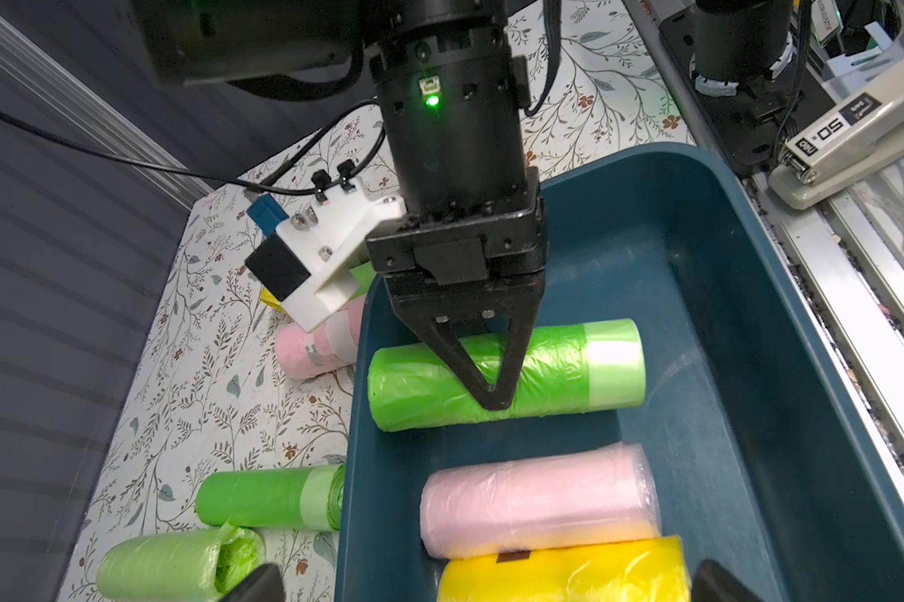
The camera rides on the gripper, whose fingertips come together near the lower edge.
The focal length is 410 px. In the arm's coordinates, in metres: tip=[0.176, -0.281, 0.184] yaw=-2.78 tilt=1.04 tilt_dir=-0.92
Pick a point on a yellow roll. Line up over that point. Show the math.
Yellow roll: pixel (600, 599)
Where the gripper would land: (596, 586)
Error right in the image ≈ 0.002 m
Error up in the image ≈ -0.004 m
Image right, in the arm's axes = (cos(yaw), sin(yaw)) = (cos(-2.78), sin(-2.78)) = (-0.935, -0.354)
Image up, in the arm's axes = (-sin(yaw), cos(yaw)) = (0.354, -0.935)
Move = error right × image right + error up × image up = 0.002 × (-0.935, -0.354) + (-0.004) × (0.354, -0.935) = (-0.003, 0.003) m
Goal = tip + move = (0.176, -0.281) + (-0.003, 0.003) = (0.173, -0.278) m
Length of the move = √((-0.003)² + 0.003²) = 0.004 m
Lined up already (within 0.02 m)? 0.004 < 0.02, so yes
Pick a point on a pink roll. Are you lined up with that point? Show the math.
Pink roll: pixel (567, 499)
Where the gripper would land: (596, 586)
Error right in the image ≈ -0.008 m
Error up in the image ≈ 0.036 m
Image right, in the arm's axes = (cos(yaw), sin(yaw)) = (cos(-2.78), sin(-2.78)) = (-0.935, -0.354)
Image up, in the arm's axes = (-sin(yaw), cos(yaw)) = (0.354, -0.935)
Move = error right × image right + error up × image up = -0.008 × (-0.935, -0.354) + 0.036 × (0.354, -0.935) = (0.020, -0.031) m
Goal = tip + move = (0.176, -0.281) + (0.020, -0.031) = (0.196, -0.312) m
Length of the move = √(0.020² + (-0.031)²) = 0.037 m
Lined up (within 0.02 m)? 0.037 ≥ 0.02, so no
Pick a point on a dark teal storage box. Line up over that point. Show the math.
Dark teal storage box: pixel (779, 499)
Where the gripper would land: (596, 586)
Error right in the image ≈ 0.088 m
Error up in the image ≈ 0.036 m
Image right, in the arm's axes = (cos(yaw), sin(yaw)) = (cos(-2.78), sin(-2.78)) = (-0.935, -0.354)
Image up, in the arm's axes = (-sin(yaw), cos(yaw)) = (0.354, -0.935)
Move = error right × image right + error up × image up = 0.088 × (-0.935, -0.354) + 0.036 × (0.354, -0.935) = (-0.070, -0.065) m
Goal = tip + move = (0.176, -0.281) + (-0.070, -0.065) = (0.106, -0.346) m
Length of the move = √((-0.070)² + (-0.065)²) = 0.096 m
Lined up already (within 0.02 m)? 0.096 ≥ 0.02, so no
